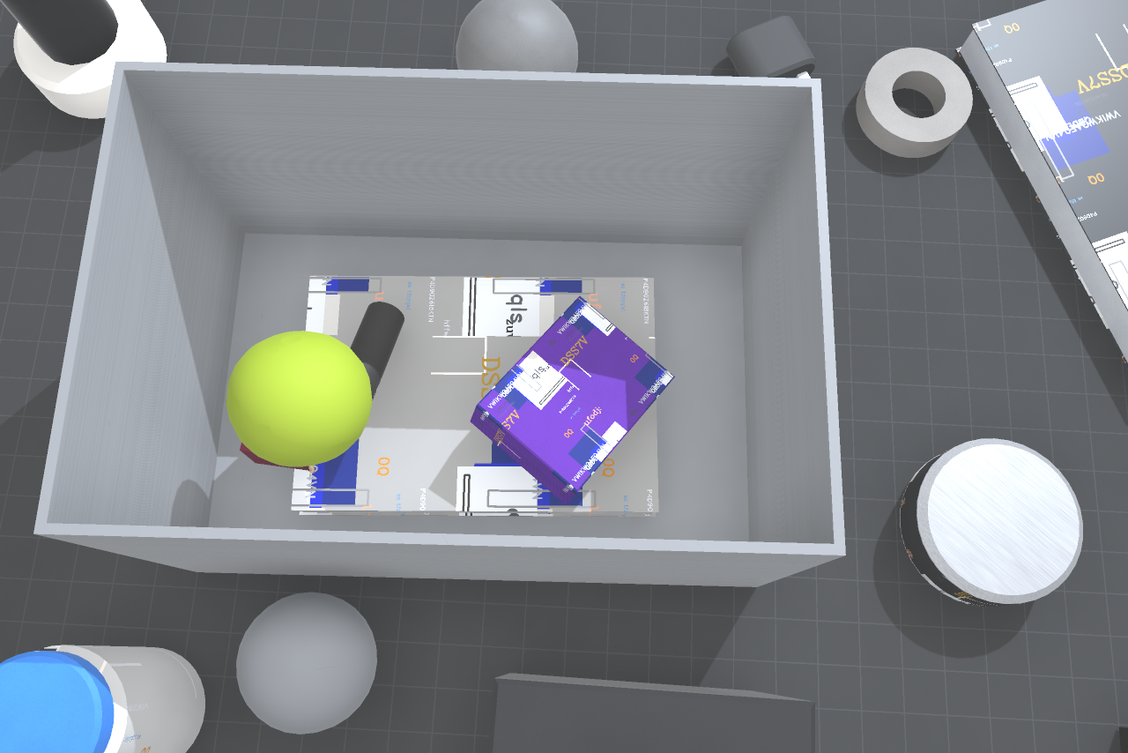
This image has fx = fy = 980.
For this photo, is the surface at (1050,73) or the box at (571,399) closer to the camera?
the box at (571,399)
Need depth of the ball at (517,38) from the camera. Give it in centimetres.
53.8 cm
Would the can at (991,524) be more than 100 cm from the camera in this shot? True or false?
false
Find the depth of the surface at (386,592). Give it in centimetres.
52.4 cm
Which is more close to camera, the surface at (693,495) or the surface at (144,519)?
the surface at (144,519)
